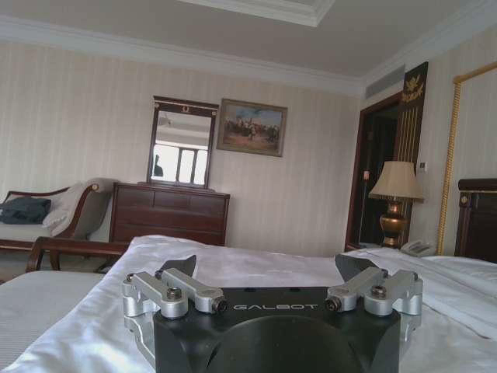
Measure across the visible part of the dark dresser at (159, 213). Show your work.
Physical size ≈ 113.7 cm
Opposite edges: (112, 212), (226, 215)
Apparent size = √((226 - 112)² + (215 - 212)²) = 114 px
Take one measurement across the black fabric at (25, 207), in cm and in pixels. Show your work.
Physical size ≈ 27.7 cm
Opposite edges: (25, 196), (25, 224)
Apparent size = 224 - 196 = 28 px
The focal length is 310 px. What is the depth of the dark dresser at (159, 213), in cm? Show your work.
Distance from the camera = focal length · physical size / apparent size = 310 · 113.7 / 114 = 309.2 cm
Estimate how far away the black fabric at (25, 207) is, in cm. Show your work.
Distance from the camera = focal length · physical size / apparent size = 310 · 27.7 / 28 = 306.7 cm
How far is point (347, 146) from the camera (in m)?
3.876
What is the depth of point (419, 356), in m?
0.713
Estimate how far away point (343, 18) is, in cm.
260.6
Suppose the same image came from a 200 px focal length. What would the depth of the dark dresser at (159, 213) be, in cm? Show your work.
Distance from the camera = focal length · physical size / apparent size = 200 · 113.7 / 114 = 199.5 cm
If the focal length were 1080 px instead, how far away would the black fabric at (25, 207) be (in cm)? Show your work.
Distance from the camera = focal length · physical size / apparent size = 1080 · 27.7 / 28 = 1068.4 cm
